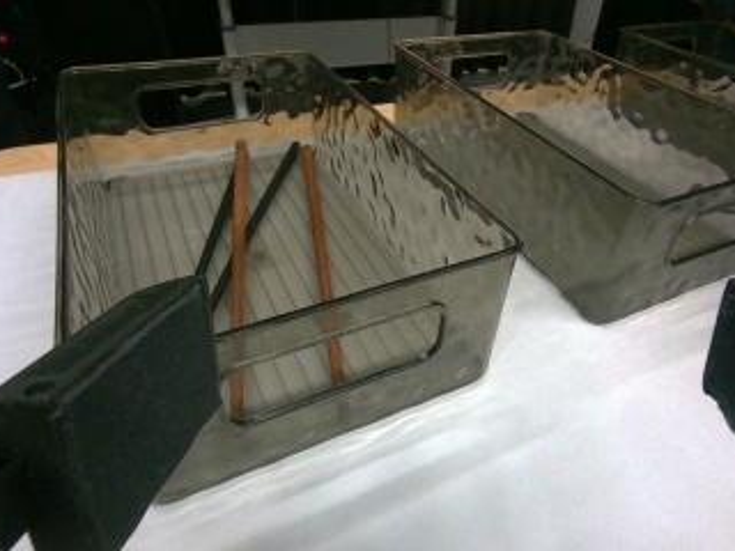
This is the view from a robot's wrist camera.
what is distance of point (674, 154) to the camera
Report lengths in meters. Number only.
0.344
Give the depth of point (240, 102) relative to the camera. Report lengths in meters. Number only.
1.670
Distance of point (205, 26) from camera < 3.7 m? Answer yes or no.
Yes.
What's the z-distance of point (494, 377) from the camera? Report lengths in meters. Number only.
0.233
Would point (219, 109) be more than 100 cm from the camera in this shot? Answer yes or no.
Yes.
